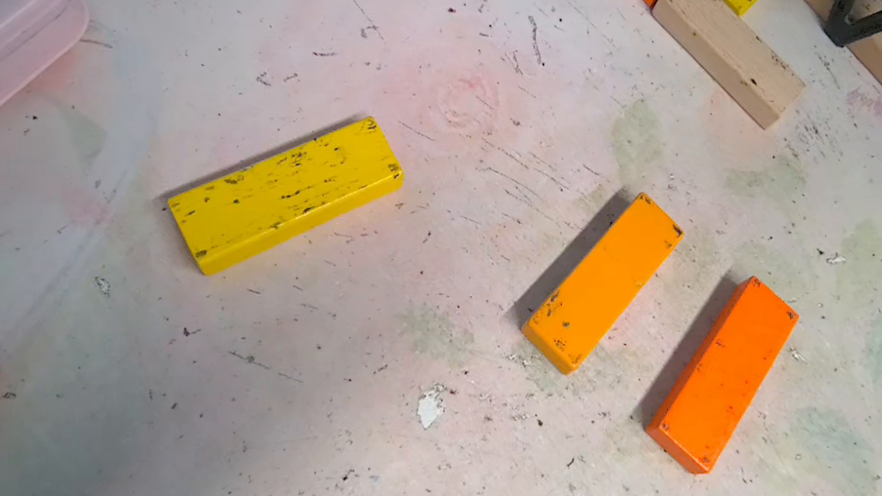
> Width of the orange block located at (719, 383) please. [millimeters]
Around 32 mm, I'd say.
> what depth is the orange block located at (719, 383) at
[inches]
10.5 in.
